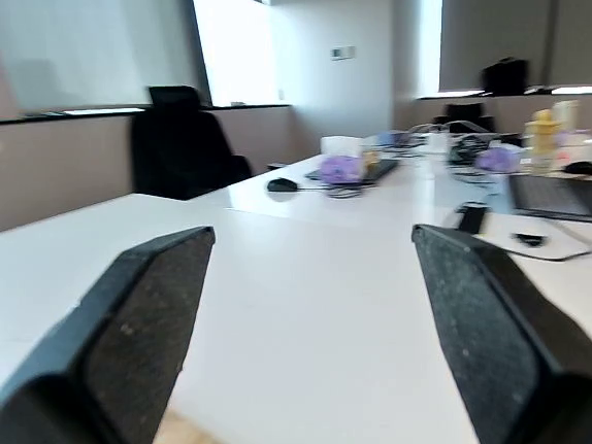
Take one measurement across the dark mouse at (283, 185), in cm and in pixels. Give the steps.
True size ~ 8.1 cm
Opposite edges: (267, 185), (297, 185)
Apparent size = 297 - 267 = 30 px
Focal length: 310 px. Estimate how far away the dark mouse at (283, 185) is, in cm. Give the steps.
Depth = focal length * true size / apparent size = 310 * 8.1 / 30 = 83.7 cm
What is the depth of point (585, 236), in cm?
53.0
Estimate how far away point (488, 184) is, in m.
0.828
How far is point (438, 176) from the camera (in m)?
0.929
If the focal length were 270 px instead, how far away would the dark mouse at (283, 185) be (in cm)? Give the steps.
Depth = focal length * true size / apparent size = 270 * 8.1 / 30 = 72.9 cm
